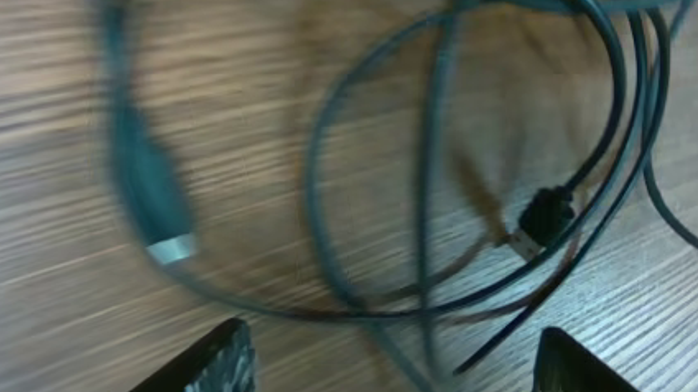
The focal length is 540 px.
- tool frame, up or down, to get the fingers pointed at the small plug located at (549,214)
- Go down.
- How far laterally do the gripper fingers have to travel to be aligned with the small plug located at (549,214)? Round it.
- Estimate: 6 cm right.
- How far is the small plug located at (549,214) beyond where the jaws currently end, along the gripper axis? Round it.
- 11 cm from the fingertips.
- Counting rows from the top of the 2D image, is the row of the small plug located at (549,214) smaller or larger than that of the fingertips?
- The row number is smaller for the small plug located at (549,214).
